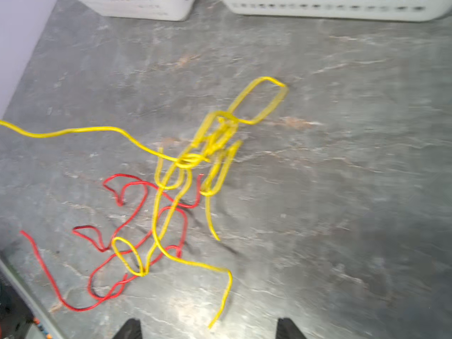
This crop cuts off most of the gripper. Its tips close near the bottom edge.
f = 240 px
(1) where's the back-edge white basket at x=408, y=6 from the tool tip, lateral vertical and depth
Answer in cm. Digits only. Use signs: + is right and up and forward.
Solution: +14.7, +12.4, +14.7
